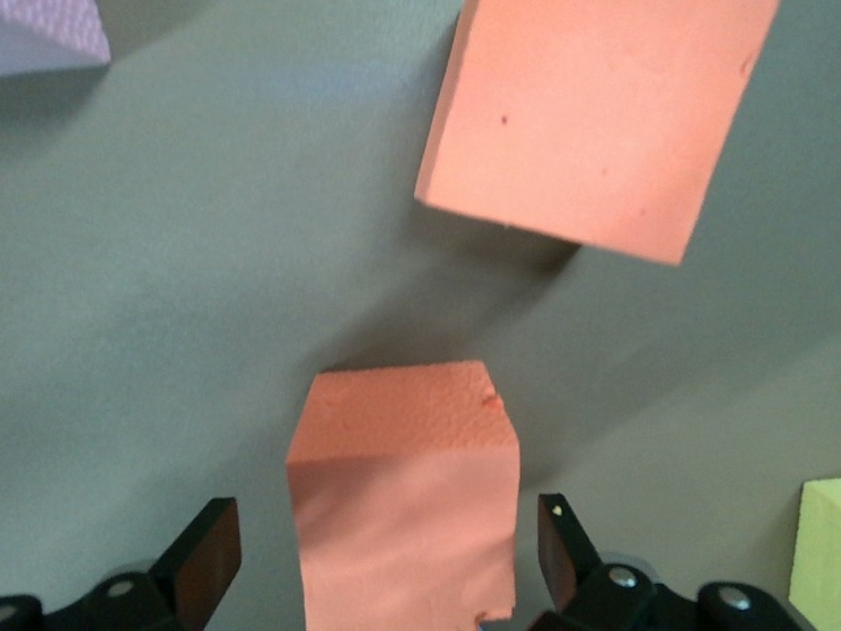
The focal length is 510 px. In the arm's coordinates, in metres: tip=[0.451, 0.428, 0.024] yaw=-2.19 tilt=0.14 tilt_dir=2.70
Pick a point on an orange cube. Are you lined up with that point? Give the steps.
Orange cube: at (400, 494)
Going straight down, the gripper lands at: (390, 502)
Error right in the picture ~ 0.005 m
Error up in the picture ~ 0.023 m
Picture right, in the arm's axes = (cos(yaw), sin(yaw)) = (cos(-2.19), sin(-2.19)) = (-0.580, -0.814)
Picture up, in the arm's axes = (-sin(yaw), cos(yaw)) = (0.814, -0.580)
Move = error right * picture right + error up * picture up = 0.005 * (-0.580, -0.814) + 0.023 * (0.814, -0.580) = (0.016, -0.017) m
Goal = tip + move = (0.451, 0.428) + (0.016, -0.017) = (0.467, 0.411) m
Length of the move = sqrt(0.016**2 + (-0.017)**2) = 0.023 m
Lined up (within 0.02 m)? 0.023 >= 0.02, so no
